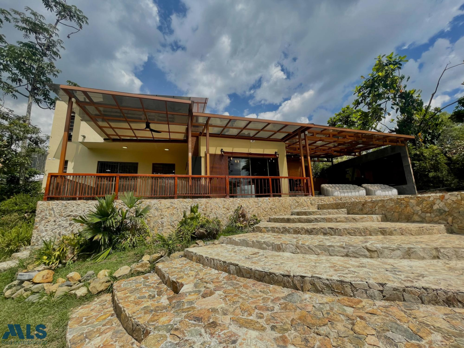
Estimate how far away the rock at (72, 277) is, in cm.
365.0
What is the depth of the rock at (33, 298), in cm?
322.5
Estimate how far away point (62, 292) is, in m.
3.303
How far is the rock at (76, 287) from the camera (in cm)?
344.9
